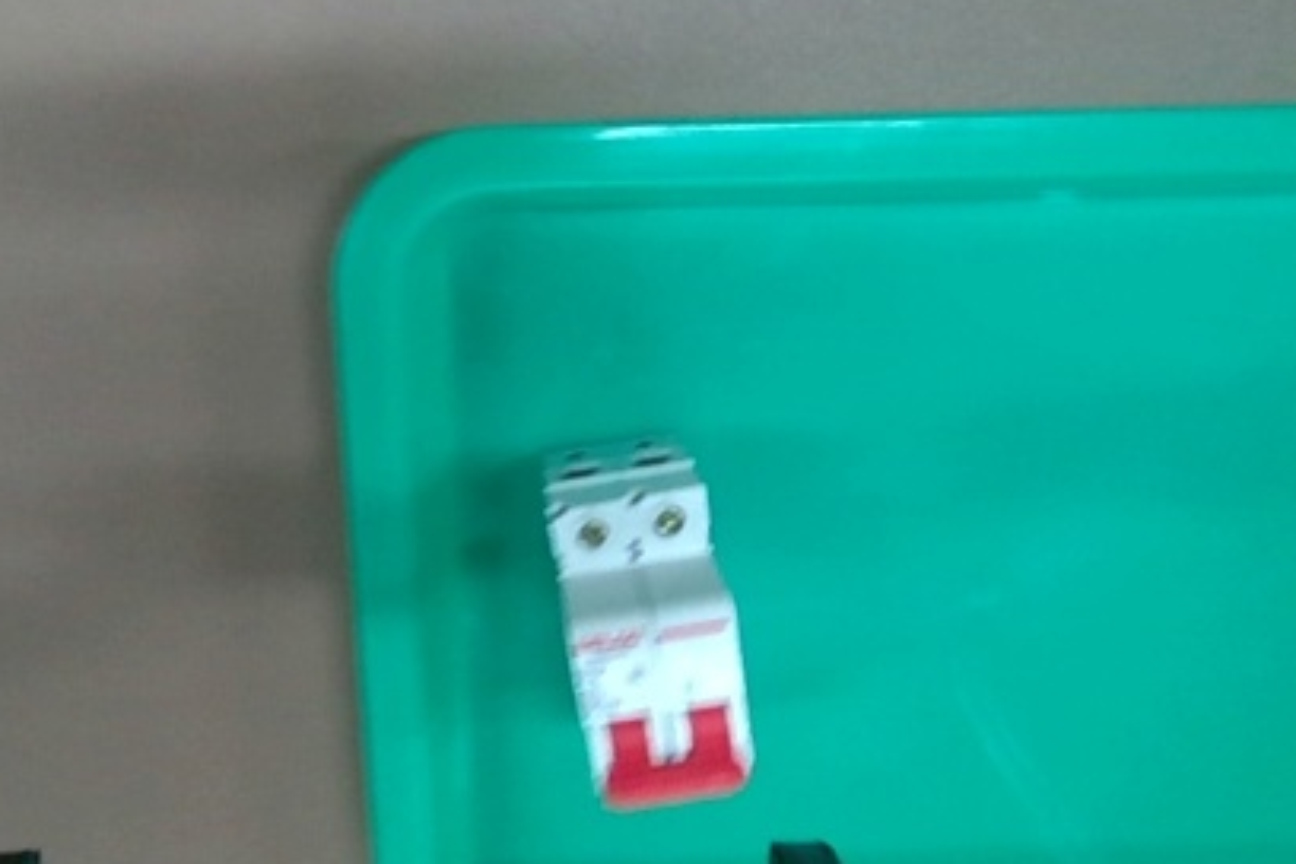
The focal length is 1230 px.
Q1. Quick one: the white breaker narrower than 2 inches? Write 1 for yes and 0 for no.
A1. 1

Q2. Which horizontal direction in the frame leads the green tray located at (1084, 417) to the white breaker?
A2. left

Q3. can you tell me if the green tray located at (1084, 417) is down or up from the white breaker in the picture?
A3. up

